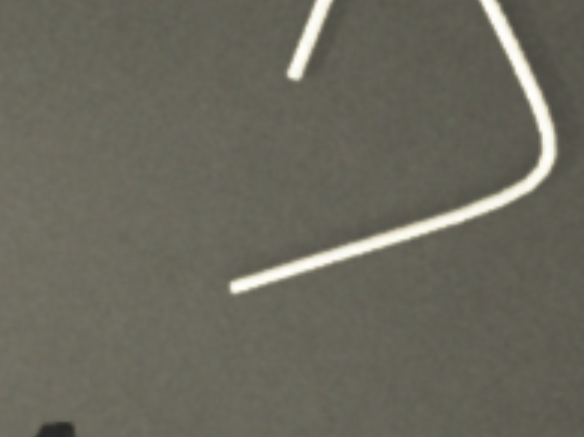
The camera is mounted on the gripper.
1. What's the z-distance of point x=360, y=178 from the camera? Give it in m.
0.314 m
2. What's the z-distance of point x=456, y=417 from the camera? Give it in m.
0.359 m
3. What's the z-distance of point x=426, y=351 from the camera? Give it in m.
0.346 m
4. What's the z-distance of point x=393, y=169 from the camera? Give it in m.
0.310 m
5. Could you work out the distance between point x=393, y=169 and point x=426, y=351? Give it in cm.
10.3 cm
